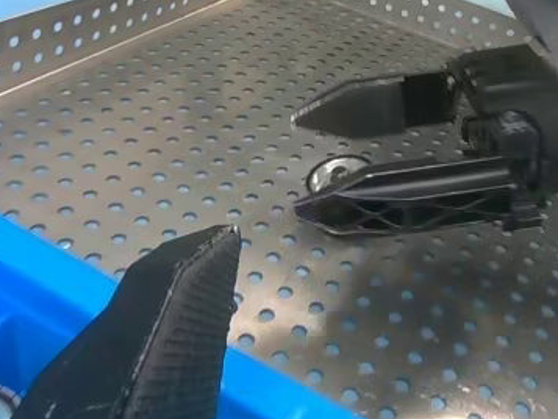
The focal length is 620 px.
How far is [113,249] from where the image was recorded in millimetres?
261

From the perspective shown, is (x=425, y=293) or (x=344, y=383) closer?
(x=344, y=383)

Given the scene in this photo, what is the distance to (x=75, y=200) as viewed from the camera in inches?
11.08

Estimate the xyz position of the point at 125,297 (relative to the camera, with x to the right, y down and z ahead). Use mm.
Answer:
(-19, 11, 78)

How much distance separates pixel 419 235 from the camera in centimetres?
29.1

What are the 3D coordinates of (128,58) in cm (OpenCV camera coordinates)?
(-9.3, -9.5, 39.1)

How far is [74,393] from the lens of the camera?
2.56 inches

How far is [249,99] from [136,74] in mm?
70

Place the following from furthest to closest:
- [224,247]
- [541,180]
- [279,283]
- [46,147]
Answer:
[46,147] > [279,283] > [541,180] > [224,247]

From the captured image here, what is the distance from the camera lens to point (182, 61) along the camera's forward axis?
0.397 m

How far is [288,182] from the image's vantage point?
1.020ft

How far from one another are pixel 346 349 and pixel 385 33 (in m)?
0.319

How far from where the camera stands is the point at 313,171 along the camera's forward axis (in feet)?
1.012

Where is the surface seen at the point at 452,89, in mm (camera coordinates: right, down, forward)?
(74, -51, 254)

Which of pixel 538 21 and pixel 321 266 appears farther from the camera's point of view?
pixel 321 266

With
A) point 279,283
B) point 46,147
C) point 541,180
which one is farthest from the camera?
point 46,147

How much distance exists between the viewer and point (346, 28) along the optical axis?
475 millimetres

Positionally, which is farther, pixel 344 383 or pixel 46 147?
pixel 46 147

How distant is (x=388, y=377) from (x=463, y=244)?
9.2 cm

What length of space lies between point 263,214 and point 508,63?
129 mm

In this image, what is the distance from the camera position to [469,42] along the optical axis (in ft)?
1.560

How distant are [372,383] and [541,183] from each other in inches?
3.75

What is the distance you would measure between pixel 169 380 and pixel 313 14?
1.486ft
